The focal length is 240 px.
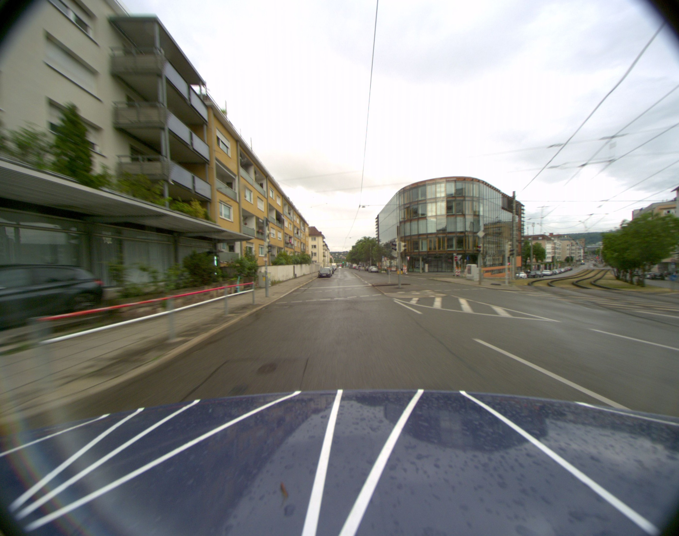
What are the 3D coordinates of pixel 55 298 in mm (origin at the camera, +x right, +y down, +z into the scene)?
(-6755, 657, 5653)

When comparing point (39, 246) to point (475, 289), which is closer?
point (39, 246)

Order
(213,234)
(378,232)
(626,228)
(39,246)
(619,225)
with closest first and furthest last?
(39,246)
(213,234)
(626,228)
(619,225)
(378,232)

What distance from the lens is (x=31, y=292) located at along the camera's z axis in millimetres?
5271

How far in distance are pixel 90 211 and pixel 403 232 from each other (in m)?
46.5

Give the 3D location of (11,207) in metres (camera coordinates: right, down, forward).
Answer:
(-9.12, -1.73, 6.60)

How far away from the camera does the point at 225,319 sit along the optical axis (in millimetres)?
7725

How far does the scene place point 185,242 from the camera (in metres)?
14.5

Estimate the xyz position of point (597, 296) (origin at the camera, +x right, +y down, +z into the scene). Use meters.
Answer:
(13.20, 1.35, 12.28)

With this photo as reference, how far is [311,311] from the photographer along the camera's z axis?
9.49 metres

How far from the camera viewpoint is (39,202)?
242 inches

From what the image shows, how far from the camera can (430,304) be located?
31.6 ft

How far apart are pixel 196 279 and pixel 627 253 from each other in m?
34.7

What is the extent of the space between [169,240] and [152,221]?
516 cm

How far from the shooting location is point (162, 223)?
377 inches

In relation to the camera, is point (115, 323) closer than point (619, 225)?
Yes

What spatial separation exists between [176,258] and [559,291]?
895 inches

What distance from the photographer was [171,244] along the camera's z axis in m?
12.9

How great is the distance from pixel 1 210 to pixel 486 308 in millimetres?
14928

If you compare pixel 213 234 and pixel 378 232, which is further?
pixel 378 232

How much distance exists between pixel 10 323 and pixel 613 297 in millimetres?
21612

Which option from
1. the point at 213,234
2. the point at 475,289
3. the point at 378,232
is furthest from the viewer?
the point at 378,232

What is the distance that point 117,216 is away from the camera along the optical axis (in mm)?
8221
